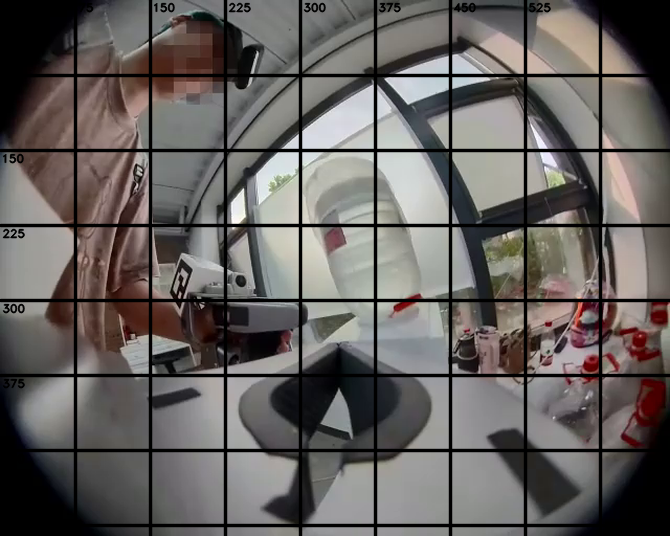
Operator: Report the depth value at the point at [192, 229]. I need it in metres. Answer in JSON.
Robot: {"answer_m": 2.14}
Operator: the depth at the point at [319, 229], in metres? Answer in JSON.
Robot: {"answer_m": 0.45}
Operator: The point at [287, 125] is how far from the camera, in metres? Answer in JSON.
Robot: {"answer_m": 1.21}
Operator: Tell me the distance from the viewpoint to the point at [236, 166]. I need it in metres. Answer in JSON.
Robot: {"answer_m": 1.49}
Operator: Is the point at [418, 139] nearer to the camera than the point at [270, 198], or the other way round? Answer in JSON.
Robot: {"answer": "point at [418, 139]"}
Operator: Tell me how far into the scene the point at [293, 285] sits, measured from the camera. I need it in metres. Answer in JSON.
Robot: {"answer_m": 1.34}
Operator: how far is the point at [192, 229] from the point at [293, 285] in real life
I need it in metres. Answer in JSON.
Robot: {"answer_m": 2.42}
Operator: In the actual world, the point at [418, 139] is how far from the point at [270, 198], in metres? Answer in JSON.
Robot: {"answer_m": 1.36}
